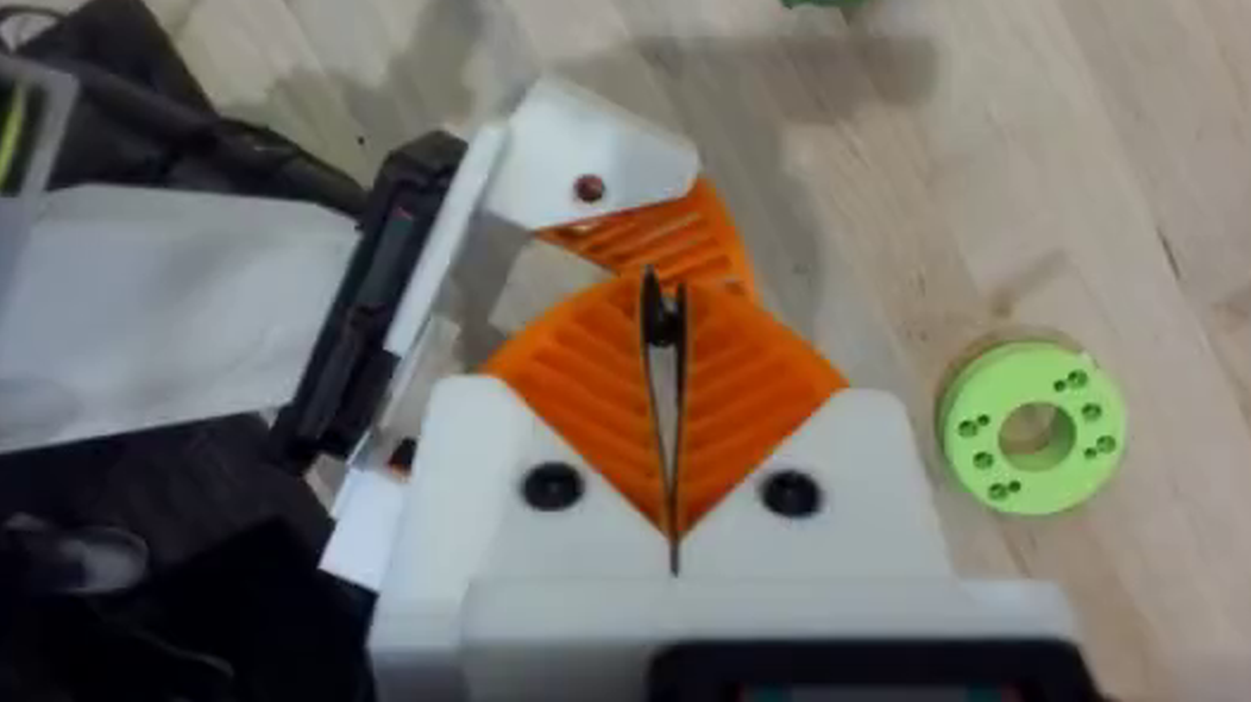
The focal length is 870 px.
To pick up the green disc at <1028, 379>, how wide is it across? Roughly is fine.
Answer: roughly 3 inches
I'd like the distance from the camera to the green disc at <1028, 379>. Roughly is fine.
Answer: roughly 17 inches
